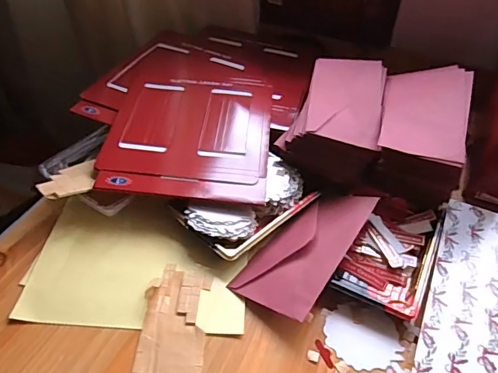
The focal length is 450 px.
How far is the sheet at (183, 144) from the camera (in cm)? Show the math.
Edge pixels: (96, 157), (266, 174)
Actual span ≈ 23.0 cm
Span in the image = √((266 − 96)² + (174 − 157)²) = 171 px
Distance from the camera = focal length × actual span / span in the image = 450 × 23.0 / 171 = 60.5 cm
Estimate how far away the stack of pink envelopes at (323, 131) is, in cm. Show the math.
Edge pixels: (380, 60), (319, 181)
Actual span ≈ 18.5 cm
Span in the image = √((380 − 319)² + (181 − 60)²) = 136 px
Distance from the camera = focal length × actual span / span in the image = 450 × 18.5 / 136 = 61.2 cm
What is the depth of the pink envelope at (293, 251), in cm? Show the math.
Edge pixels: (349, 195), (276, 312)
Actual span ≈ 15.0 cm
Span in the image = √((349 − 276)² + (312 − 195)²) = 138 px
Distance from the camera = focal length × actual span / span in the image = 450 × 15.0 / 138 = 48.9 cm
